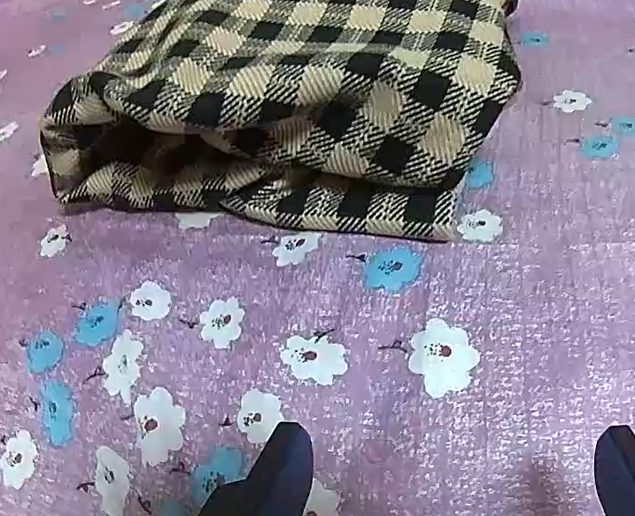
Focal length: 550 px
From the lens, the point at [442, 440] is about 0.13 m away.
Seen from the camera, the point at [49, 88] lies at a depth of 0.36 m.
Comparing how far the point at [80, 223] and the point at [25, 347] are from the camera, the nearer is the point at [25, 347].
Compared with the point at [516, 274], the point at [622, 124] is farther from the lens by 0.06 m.
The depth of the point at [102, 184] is 0.22 m.
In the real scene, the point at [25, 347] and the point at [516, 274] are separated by 0.17 m, point to point.
